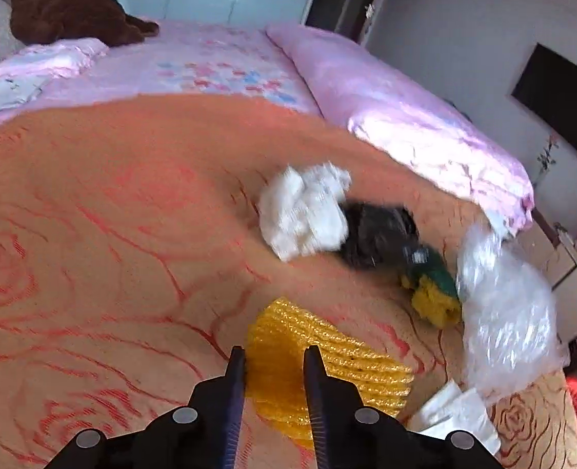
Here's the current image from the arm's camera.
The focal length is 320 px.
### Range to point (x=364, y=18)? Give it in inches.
Around 118.4 inches.

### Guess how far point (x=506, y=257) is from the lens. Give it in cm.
Maybe 14.9 centimetres.

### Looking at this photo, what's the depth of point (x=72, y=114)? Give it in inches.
Maybe 10.2 inches.

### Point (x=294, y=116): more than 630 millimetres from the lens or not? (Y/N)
N

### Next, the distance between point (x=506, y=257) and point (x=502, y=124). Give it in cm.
I get 249.3 centimetres.

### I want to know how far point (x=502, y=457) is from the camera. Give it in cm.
I'd estimate 13.5 centimetres.

